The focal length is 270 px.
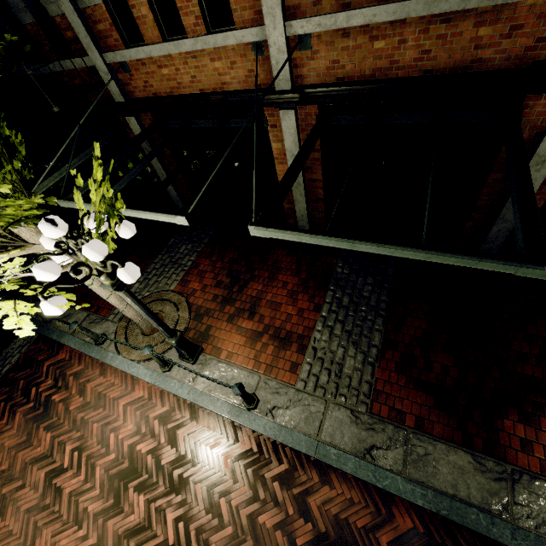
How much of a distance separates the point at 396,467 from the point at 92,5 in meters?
9.23

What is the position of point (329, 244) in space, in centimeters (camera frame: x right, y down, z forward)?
(65, -33, 312)

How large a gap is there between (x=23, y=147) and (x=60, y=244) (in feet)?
9.11

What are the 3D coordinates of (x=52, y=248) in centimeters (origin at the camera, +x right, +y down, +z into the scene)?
(-265, -29, 328)

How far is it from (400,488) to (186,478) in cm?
330

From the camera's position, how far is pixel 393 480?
3.86 metres

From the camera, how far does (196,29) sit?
15.1ft

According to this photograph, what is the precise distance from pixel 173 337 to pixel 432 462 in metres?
4.51

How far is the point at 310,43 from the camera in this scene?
4.16m

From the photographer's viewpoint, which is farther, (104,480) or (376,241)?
(104,480)

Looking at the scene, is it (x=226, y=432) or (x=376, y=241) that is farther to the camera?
(x=226, y=432)

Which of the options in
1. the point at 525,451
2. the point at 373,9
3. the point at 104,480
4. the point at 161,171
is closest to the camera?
the point at 373,9

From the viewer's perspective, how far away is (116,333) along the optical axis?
21.0ft

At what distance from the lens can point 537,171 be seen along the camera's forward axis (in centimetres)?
422

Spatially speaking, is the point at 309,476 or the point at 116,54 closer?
the point at 309,476

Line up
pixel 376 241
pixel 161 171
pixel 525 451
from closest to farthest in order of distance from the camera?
1. pixel 376 241
2. pixel 525 451
3. pixel 161 171

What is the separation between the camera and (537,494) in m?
3.52

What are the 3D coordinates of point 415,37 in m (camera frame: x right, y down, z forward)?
(1.92, -3.18, 3.69)

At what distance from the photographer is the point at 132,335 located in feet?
20.6

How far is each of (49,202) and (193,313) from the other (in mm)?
3806

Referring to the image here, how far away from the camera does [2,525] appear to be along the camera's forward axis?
4.59m

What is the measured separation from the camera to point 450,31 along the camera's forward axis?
352 centimetres

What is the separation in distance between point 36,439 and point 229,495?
164 inches
